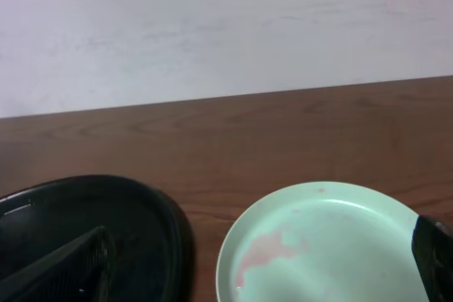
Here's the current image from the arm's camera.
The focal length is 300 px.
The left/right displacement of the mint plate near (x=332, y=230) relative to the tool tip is 74 millimetres right.
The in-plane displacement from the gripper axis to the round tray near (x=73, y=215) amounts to 229 millimetres left and 175 millimetres down.
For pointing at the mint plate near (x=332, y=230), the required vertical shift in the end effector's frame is down.
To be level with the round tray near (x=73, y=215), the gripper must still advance 225 millimetres.
